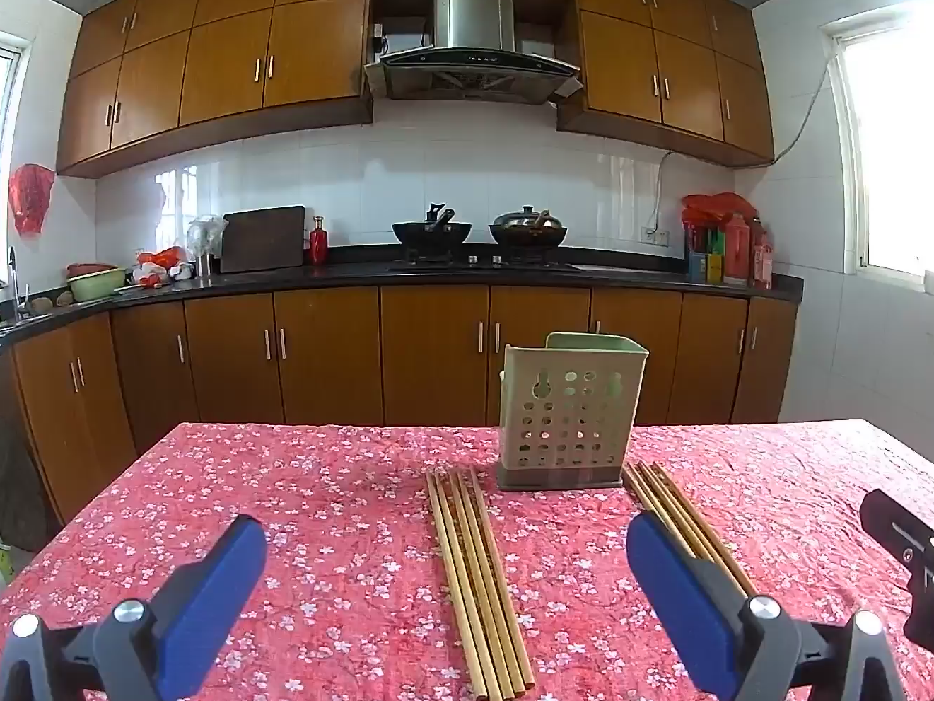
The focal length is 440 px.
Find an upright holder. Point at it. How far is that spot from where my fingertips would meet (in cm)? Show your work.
Where the fingertips would meet: at (447, 511), depth ~ 13.1 cm
Upright holder: at (568, 416), depth ~ 39.4 cm
Forward = object depth - fingertip depth = 39.4 - 13.1 = 26.3 cm
Right of the fingertips ~ 11.1 cm
Down from the fingertips ~ -1.8 cm
Total distance = sqrt(forward**2 + right**2 + down**2) = sqrt(26.3**2 + 11.1**2 + (-1.8)**2) = 28.6 cm
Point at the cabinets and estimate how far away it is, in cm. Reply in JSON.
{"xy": [204, 64], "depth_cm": 122.8}
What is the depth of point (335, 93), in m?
1.36
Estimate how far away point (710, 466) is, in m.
0.45
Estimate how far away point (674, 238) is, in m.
2.01
